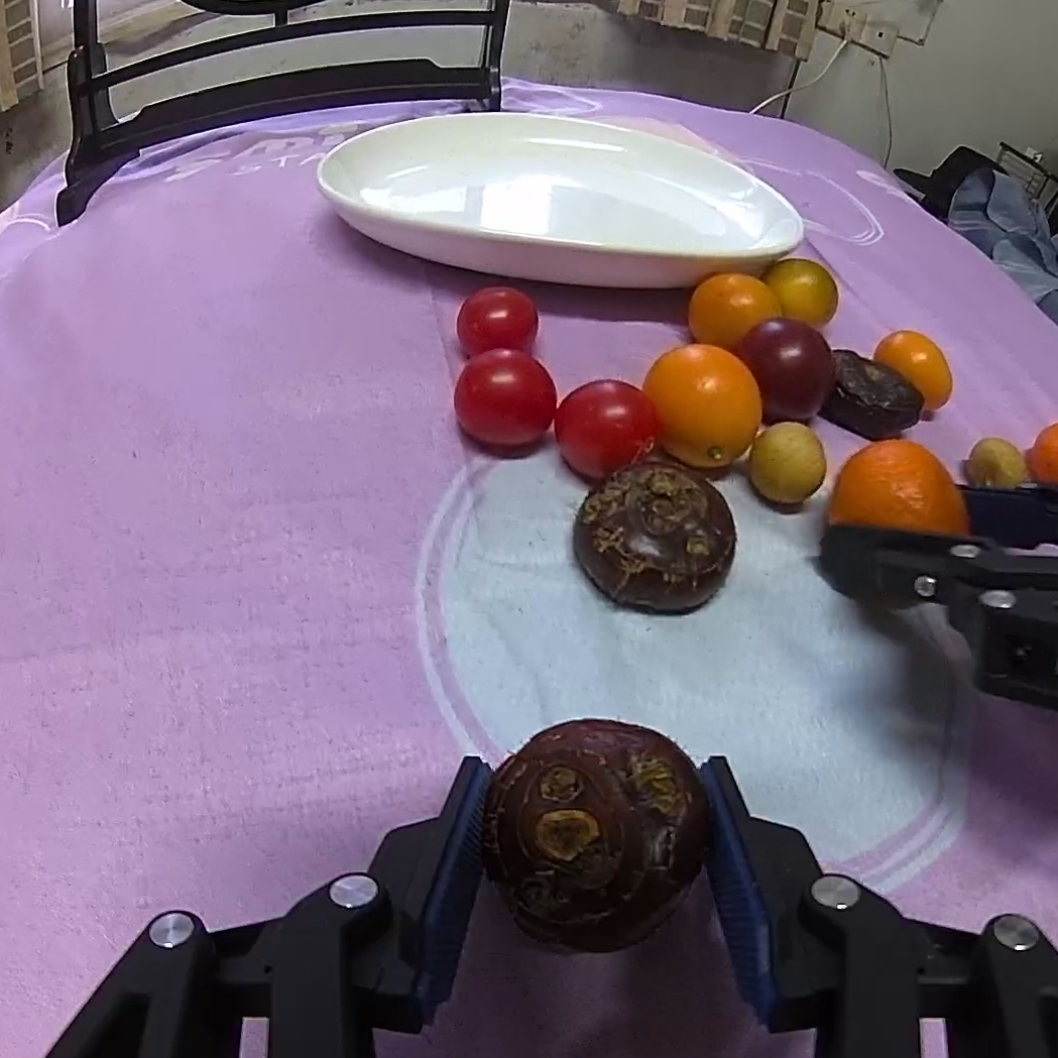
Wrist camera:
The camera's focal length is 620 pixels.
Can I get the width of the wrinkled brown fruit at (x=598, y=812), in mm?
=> It's about 39 mm across.
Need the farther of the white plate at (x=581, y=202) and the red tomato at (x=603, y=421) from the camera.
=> The white plate is the more distant one.
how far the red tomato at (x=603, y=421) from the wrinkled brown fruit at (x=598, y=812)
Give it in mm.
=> Around 107 mm.
